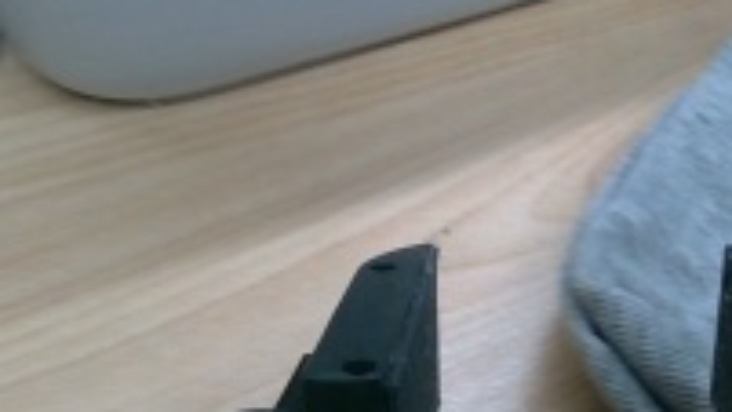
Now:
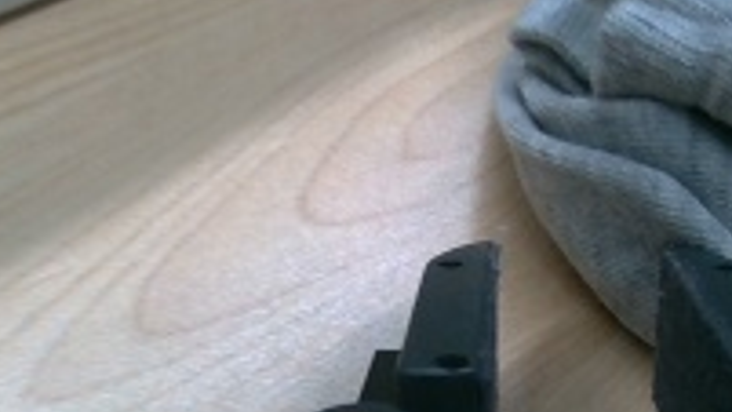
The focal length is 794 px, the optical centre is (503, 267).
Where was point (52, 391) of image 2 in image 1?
[543, 216]
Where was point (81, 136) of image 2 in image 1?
[541, 85]
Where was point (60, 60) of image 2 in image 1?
[522, 41]
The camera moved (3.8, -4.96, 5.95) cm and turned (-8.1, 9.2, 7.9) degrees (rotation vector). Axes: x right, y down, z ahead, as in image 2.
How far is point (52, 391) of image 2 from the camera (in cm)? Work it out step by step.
Match in image 1: (543, 216)
Lens distortion: small
With the camera's turn undone = (543, 216) rotated by (8.1, -9.2, -7.9) degrees = (399, 105)
Disparity in x = 399 - 52 = 347 px
Pixels from centre = 399 - 503 = -104 px
Depth = (focal length × move right - pixels from centre × move ahead) / disparity = (794 × 3.8 - (-104) × 5.95) / 347 = (3017.2 - (-618.8)) / 347 = 3636 / 347 = 10.5 cm
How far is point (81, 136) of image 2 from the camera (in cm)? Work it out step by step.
Match in image 1: (541, 85)
Lens distortion: small
With the camera's turn undone = (541, 85) rotated by (8.1, -9.2, -7.9) degrees = (377, -35)
Disparity in x = 377 - 81 = 296 px
Pixels from centre = 377 - 503 = -126 px
Depth = (focal length × move right - pixels from centre × move ahead) / disparity = (794 × 3.8 - (-126) × 5.95) / 296 = (3017.2 - (-749.7)) / 296 = 3766.9 / 296 = 12.7 cm
